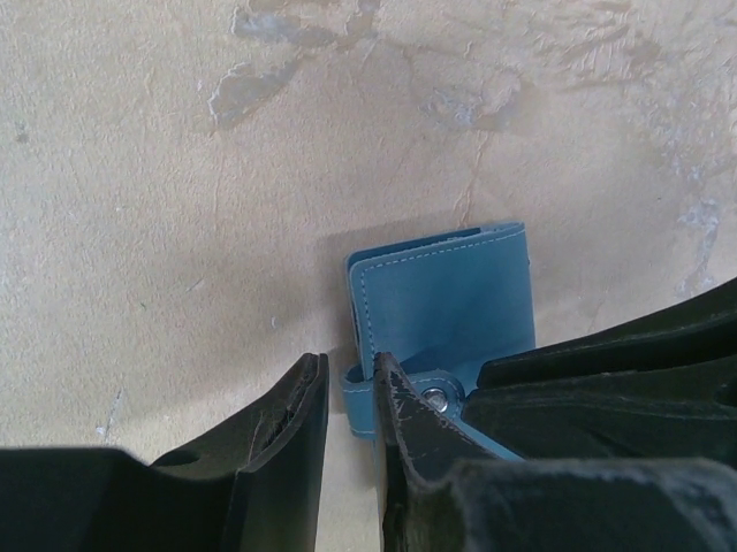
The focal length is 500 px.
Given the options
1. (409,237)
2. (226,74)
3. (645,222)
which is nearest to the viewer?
(226,74)

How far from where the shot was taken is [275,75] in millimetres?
161

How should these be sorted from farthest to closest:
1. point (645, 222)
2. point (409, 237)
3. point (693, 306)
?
point (645, 222), point (409, 237), point (693, 306)

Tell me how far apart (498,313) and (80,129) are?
151 mm

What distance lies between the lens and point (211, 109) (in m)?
0.155

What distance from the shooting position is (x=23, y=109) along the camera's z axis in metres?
0.137

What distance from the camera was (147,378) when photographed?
0.525ft

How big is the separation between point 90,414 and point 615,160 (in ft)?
0.761

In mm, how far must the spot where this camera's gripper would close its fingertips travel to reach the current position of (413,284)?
40

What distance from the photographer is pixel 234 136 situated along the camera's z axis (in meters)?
0.159

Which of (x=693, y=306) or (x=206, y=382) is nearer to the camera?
(x=693, y=306)

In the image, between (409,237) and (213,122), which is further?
(409,237)

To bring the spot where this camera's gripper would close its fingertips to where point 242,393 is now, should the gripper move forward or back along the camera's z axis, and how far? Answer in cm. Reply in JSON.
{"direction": "forward", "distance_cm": 2.5}

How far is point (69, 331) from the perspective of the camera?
0.490 ft

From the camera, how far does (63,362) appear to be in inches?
5.91

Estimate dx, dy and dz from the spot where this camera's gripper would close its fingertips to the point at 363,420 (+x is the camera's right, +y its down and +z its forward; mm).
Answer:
(4, 25, 27)

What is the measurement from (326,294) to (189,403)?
5.9cm

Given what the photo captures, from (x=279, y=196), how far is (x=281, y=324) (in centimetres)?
4.5

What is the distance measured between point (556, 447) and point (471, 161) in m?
0.109

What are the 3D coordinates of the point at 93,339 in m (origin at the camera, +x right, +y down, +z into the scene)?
(-0.084, 0.020, 0.152)

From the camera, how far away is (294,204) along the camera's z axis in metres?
0.170

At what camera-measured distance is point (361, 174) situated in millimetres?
177

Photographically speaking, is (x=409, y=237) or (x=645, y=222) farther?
(x=645, y=222)

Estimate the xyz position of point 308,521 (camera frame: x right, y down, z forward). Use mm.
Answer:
(-13, 52, 105)

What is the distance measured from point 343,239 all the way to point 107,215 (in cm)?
7.6

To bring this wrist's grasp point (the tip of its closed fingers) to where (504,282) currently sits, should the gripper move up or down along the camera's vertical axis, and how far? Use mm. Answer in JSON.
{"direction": "up", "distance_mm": 24}

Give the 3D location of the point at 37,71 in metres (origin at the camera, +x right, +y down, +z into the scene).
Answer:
(-0.091, -0.056, 0.137)
